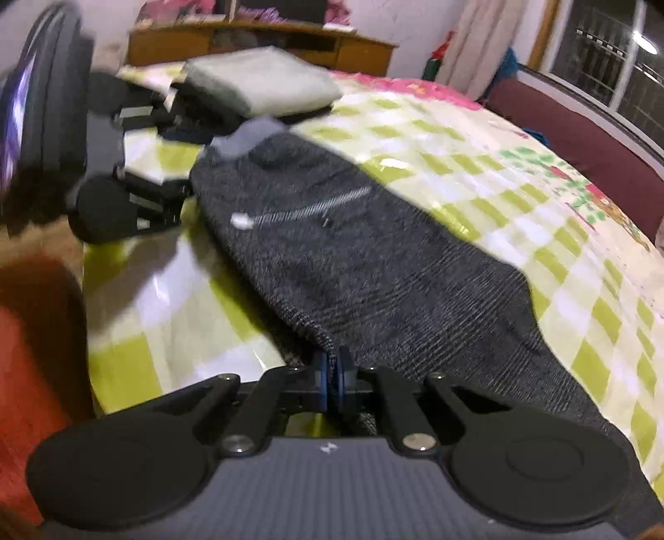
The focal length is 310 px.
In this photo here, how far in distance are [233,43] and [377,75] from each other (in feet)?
2.561

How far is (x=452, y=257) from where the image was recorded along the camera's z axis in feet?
0.731

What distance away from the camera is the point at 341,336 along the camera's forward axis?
0.153m

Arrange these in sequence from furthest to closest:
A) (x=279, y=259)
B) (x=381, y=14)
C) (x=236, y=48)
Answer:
(x=381, y=14), (x=236, y=48), (x=279, y=259)

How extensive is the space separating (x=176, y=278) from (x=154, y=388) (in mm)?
73

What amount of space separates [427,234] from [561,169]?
2.927ft

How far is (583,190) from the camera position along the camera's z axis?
64.3 centimetres

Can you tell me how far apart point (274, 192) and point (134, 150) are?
19.3cm

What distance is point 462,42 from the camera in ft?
5.399

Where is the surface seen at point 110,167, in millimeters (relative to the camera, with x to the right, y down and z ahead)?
(-140, -72, 155)

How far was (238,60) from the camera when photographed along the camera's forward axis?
1.302ft

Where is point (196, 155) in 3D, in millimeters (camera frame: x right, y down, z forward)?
(-137, -130, 288)

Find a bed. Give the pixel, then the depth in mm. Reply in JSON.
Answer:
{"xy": [477, 166], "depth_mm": 450}

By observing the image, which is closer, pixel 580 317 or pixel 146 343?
pixel 146 343

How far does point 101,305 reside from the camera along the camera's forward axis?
0.156 metres

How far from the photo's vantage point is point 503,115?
1692 mm

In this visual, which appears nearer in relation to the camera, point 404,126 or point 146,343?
point 146,343

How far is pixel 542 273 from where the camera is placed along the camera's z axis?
274mm
